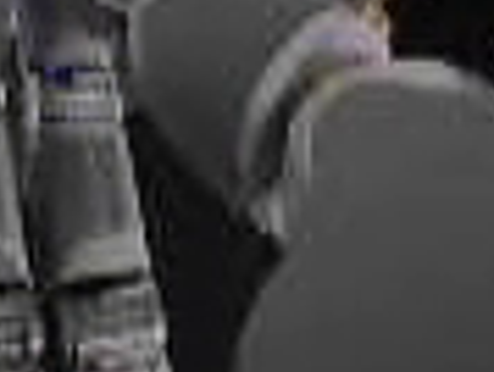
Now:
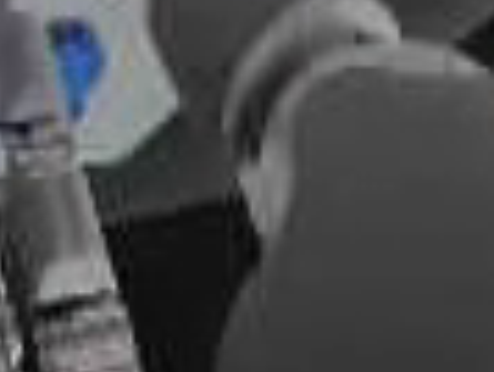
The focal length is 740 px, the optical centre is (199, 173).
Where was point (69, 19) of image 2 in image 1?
out of view
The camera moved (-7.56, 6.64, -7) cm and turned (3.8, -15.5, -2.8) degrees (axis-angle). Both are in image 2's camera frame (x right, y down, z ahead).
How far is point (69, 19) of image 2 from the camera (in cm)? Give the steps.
In image 1: out of view, so can't triangulate
Estimated depth ≈ 26.4 cm
